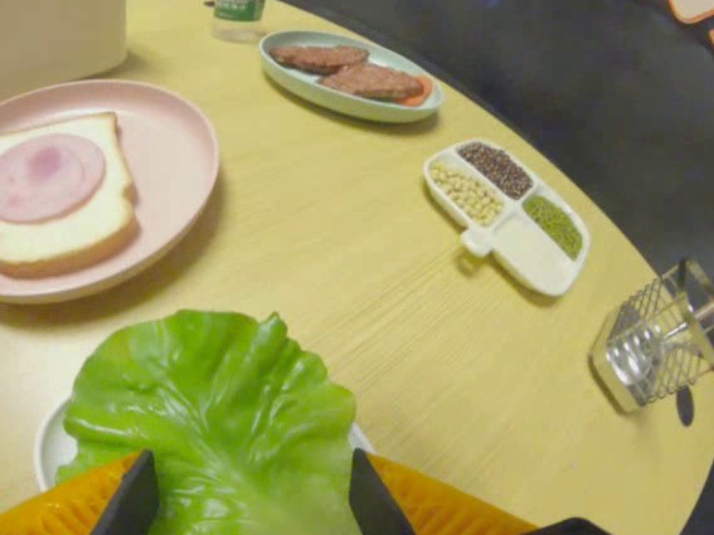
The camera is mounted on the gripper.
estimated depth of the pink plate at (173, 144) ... 26.5 centimetres
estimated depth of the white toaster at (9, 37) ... 18.4 centimetres
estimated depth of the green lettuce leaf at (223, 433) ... 13.6 centimetres
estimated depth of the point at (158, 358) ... 14.2 centimetres
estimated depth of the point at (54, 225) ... 19.0 centimetres
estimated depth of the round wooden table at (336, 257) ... 27.7 centimetres
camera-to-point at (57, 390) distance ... 16.3 centimetres
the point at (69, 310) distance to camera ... 19.1 centimetres
